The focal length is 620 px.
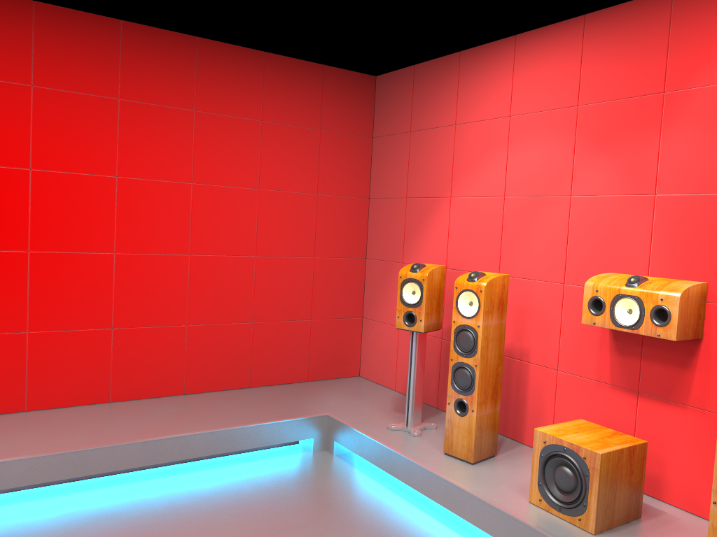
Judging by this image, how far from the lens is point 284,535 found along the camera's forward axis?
3011mm

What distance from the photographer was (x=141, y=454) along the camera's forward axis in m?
3.48

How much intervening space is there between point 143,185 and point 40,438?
1687 mm

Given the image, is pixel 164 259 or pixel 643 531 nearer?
pixel 643 531

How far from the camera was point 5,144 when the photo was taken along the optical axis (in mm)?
3678

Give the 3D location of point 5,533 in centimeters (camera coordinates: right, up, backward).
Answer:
(-164, -123, -289)

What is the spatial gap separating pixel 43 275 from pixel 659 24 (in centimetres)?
374

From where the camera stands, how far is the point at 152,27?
4.08 meters

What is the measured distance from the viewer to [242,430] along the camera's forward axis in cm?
381

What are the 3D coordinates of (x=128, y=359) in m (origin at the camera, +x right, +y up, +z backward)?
(-1.55, -0.62, -4.18)

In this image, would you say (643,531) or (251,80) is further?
(251,80)

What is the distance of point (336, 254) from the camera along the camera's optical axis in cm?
502

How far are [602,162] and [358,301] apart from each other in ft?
7.93

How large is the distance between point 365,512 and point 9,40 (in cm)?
338

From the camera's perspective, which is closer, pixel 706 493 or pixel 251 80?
pixel 706 493

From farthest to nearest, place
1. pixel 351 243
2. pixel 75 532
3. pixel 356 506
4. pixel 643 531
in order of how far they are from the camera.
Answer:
1. pixel 351 243
2. pixel 356 506
3. pixel 75 532
4. pixel 643 531

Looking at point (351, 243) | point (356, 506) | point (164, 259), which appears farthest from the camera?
point (351, 243)

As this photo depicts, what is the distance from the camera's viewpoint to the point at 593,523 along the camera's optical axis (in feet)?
8.71

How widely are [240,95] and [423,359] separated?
7.46ft

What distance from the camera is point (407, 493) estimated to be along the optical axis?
11.7 feet

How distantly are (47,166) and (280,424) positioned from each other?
216 cm

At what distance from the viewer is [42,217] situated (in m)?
3.82

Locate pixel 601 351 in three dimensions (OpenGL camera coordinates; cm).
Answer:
(130, -44, -332)
